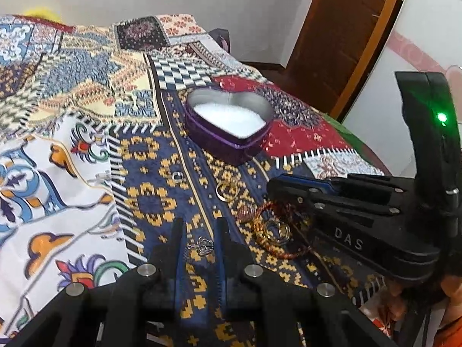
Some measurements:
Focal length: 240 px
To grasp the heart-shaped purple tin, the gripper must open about 90 mm.
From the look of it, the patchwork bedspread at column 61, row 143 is 176 mm from the camera.
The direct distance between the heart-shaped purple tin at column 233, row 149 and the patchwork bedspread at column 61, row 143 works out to 155 mm.
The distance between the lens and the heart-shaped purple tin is 216 mm.
